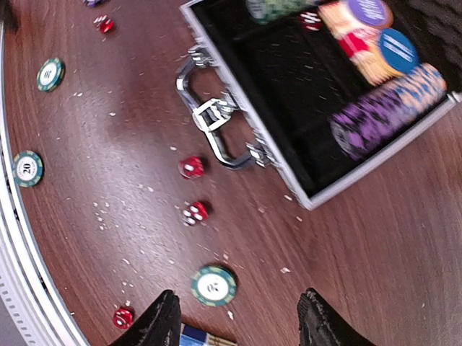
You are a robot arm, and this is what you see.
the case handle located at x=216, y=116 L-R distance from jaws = 1.6 centimetres to the left.
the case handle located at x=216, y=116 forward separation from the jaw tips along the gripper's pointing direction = 13.1 centimetres.
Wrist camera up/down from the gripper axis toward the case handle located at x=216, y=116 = Up.
